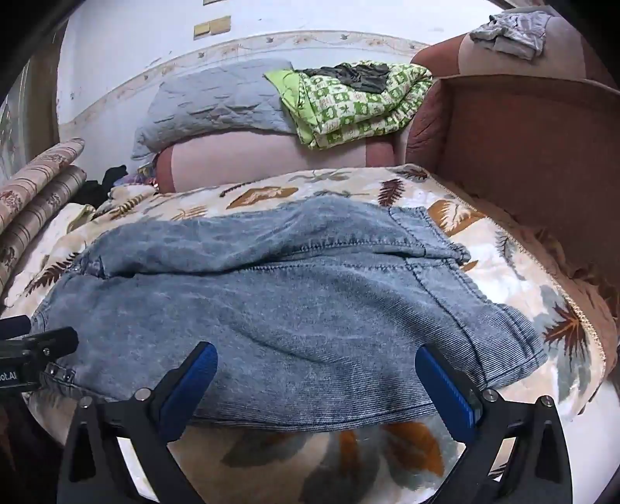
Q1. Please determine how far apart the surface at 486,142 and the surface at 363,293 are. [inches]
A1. 23.7 in

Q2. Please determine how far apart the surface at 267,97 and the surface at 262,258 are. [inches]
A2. 23.6 in

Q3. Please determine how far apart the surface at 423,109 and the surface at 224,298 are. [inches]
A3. 29.5 in

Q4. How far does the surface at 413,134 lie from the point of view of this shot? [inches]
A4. 20.6 in

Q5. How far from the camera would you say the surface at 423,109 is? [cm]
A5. 54.5 cm

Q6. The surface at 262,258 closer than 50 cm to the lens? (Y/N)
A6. Y

